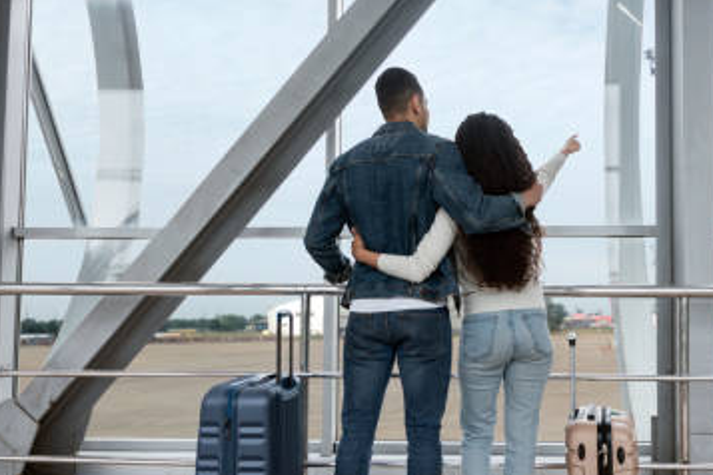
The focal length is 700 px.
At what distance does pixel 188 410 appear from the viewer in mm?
8662

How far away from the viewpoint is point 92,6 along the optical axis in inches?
160

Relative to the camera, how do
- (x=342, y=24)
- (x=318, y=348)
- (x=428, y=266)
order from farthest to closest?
(x=318, y=348) > (x=342, y=24) > (x=428, y=266)

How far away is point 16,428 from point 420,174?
2.18 metres

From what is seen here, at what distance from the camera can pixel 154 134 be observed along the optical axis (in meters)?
4.02

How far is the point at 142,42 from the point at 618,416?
3.27 meters

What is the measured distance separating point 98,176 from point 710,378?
10.5 feet

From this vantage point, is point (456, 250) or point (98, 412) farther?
point (98, 412)

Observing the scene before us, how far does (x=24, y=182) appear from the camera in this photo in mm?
3881

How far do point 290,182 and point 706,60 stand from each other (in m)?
2.10

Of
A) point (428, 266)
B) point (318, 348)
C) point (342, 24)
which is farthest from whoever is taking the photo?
point (318, 348)

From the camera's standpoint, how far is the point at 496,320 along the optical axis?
1.95m

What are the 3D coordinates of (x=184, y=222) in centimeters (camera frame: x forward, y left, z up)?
(291, 69, 6)

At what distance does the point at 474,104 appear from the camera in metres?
3.95

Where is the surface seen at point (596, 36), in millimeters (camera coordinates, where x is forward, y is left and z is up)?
(3739, -1291, 1074)

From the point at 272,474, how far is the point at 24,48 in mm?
2885

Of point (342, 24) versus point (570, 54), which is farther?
point (570, 54)

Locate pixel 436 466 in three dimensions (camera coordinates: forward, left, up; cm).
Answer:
(196, -23, -65)

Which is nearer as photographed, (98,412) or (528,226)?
(528,226)

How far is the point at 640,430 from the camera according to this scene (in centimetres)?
351

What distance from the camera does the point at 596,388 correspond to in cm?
1643

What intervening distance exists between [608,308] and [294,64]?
2172 millimetres

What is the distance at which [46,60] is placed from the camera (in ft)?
13.0
